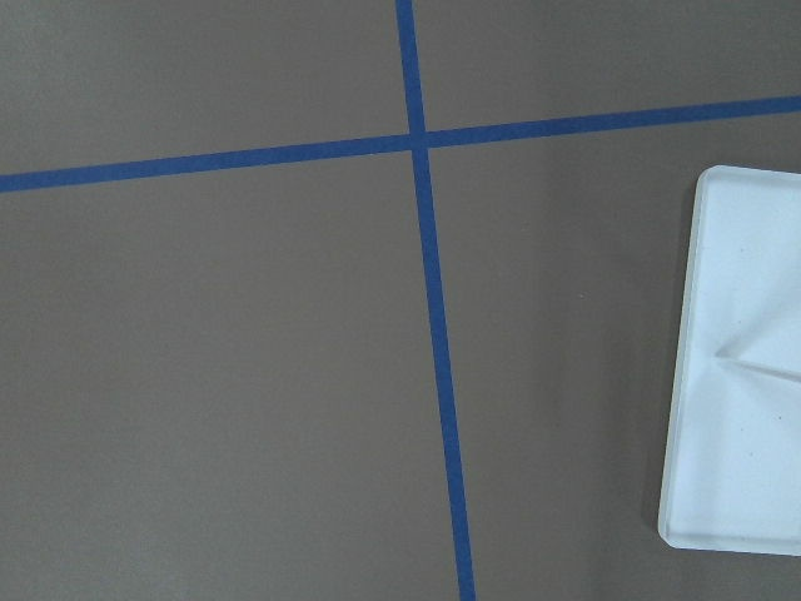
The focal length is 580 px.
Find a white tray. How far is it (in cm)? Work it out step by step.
Position in the image: (745, 377)
Edges: (729, 167), (729, 550)
Size in the image = 550 - 167 = 383 px
Real size: about 24.5 cm
Depth = focal length * real size / size in the image = 580 * 24.5 / 383 = 37.1 cm
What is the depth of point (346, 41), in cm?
35.2
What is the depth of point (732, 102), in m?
0.364
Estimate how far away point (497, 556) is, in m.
0.373
